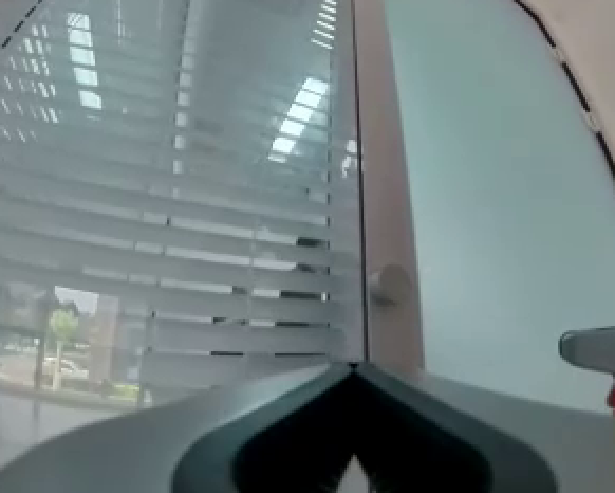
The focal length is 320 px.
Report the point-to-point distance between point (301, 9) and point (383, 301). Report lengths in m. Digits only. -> 0.353
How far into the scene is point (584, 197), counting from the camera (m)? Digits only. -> 0.588
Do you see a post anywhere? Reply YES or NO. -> YES
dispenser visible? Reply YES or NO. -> NO
